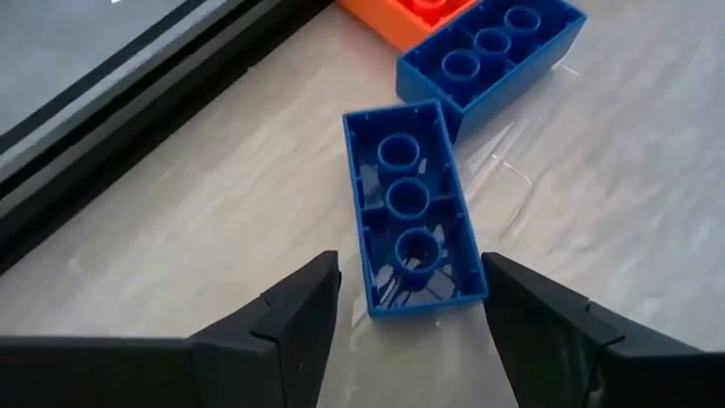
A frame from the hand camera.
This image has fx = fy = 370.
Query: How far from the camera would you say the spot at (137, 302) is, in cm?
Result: Maybe 12.4 centimetres.
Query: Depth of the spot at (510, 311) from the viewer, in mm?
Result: It's roughly 84 millimetres from the lens.
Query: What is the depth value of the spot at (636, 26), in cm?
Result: Close to 15.9 centimetres.
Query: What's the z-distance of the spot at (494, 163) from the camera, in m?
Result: About 0.137 metres from the camera.
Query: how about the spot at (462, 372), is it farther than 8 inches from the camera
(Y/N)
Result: N
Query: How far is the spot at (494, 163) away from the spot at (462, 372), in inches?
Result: It's about 2.9 inches.
